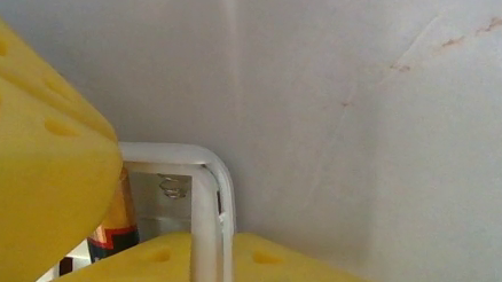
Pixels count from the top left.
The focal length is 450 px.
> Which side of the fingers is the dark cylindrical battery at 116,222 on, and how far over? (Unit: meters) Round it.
About 0.02 meters left.
